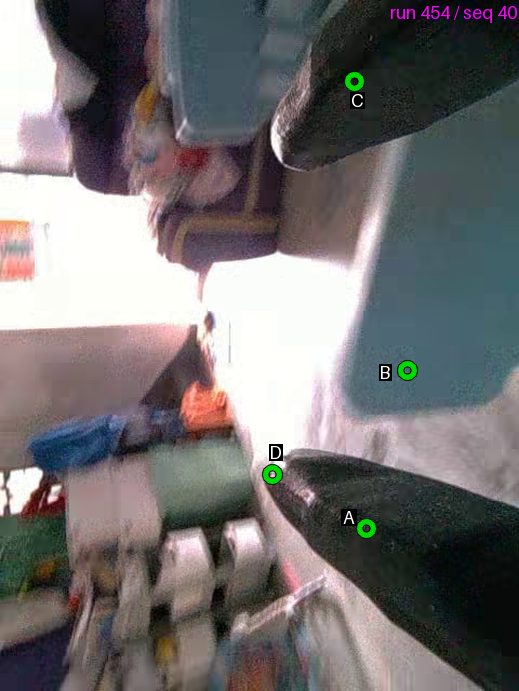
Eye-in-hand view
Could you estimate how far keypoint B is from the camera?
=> 442 mm.
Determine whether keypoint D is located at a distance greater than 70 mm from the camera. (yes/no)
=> Yes.
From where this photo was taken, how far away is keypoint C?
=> 72 mm.
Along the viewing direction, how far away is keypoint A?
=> 64 mm.
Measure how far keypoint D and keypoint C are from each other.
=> 79 mm.
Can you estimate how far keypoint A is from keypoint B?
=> 401 mm.
